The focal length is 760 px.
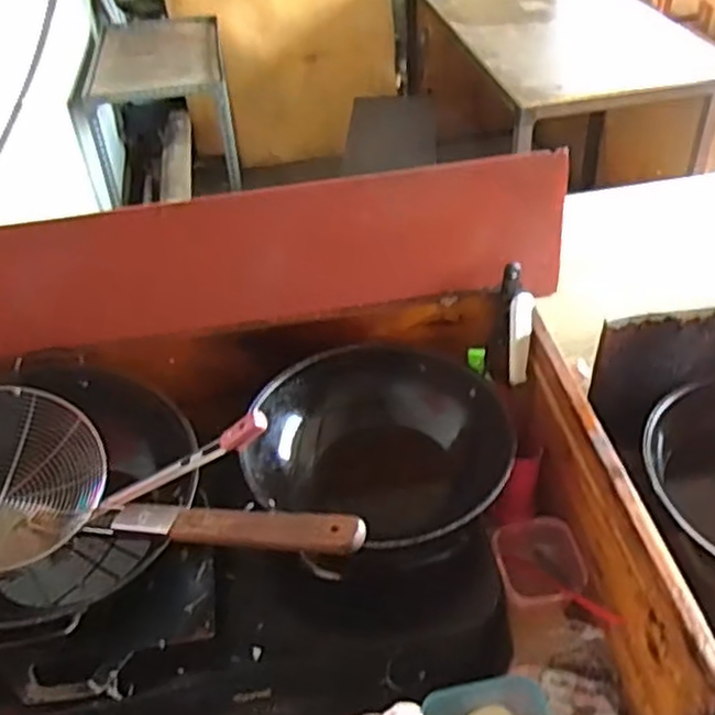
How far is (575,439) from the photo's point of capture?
856mm

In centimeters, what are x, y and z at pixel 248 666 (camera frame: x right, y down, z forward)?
(-12.0, 33.9, 83.0)

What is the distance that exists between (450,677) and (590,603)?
0.589 ft

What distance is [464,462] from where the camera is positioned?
94.1 cm

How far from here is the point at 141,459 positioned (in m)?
0.90

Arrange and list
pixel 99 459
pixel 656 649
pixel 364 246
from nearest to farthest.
1. pixel 656 649
2. pixel 99 459
3. pixel 364 246

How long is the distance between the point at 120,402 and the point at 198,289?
1.375 feet

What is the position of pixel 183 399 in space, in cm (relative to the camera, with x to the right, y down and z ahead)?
(-24.0, 5.8, 104.1)

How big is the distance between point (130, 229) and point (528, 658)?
0.86m

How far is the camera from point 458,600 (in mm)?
882

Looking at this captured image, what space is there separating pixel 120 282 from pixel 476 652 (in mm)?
806

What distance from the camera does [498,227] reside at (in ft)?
3.50

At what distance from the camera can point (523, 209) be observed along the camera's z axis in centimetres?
102.3

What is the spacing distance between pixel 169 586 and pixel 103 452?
0.632 ft

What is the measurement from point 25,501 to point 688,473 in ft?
2.74

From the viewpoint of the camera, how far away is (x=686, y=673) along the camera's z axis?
65.2 cm

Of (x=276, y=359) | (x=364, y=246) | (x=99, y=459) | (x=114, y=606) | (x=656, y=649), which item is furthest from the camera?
(x=364, y=246)

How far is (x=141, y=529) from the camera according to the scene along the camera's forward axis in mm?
797

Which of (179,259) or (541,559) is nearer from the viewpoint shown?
(541,559)

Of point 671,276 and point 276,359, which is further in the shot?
point 671,276

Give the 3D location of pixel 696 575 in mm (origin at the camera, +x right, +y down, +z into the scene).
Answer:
(399, 256, 887)

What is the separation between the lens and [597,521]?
2.732 feet

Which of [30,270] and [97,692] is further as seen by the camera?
[30,270]
